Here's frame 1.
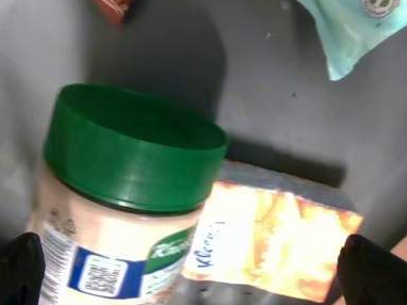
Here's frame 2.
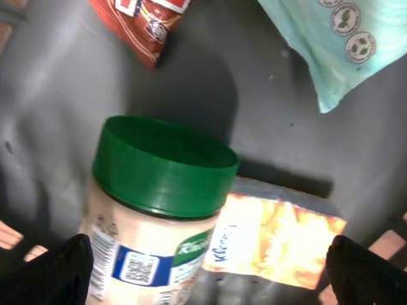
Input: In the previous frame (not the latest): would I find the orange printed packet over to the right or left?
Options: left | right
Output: right
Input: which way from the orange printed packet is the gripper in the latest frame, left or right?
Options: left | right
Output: left
